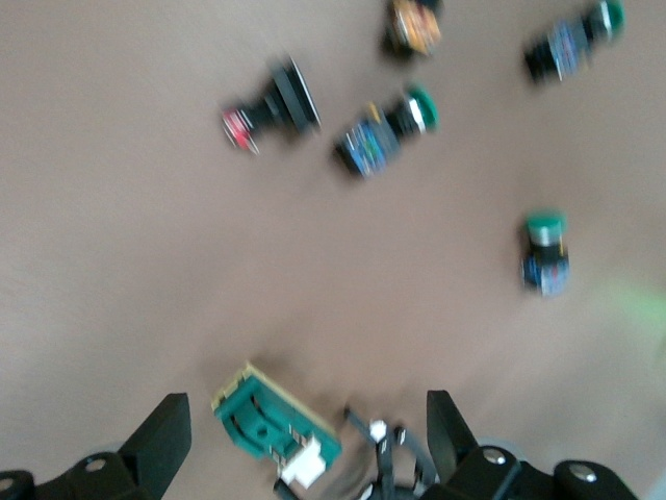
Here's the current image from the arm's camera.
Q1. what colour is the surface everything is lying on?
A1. pale beige-grey

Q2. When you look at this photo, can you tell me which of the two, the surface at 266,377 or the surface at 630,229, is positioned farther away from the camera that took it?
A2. The surface at 630,229.

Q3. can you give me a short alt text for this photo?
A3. small electrical-looking parts scattered on a plain pale surface, with black gripper parts at the bottom edge.

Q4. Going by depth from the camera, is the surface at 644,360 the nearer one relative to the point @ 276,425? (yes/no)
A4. No.

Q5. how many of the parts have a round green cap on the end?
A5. three

